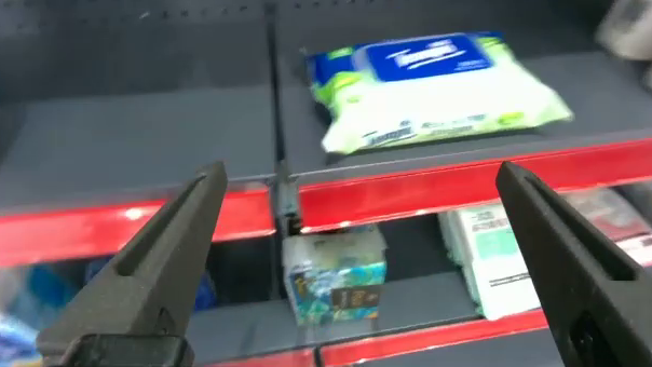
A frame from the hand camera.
- range to the point at (73,85): 377 mm.
- camera range to the point at (91,241): 276 mm.
- the point at (131,270) distance to camera: 83 mm.
- the point at (131,270) ↔ the point at (91,241) distance: 237 mm.
- the point at (300,59) distance from viewpoint: 401 mm.
- deeper of the point at (208,313) and the point at (36,143): The point at (208,313).
- the point at (220,147) distance to camera: 304 mm.
- the point at (36,143) distance from the point at (208,313): 418 mm.
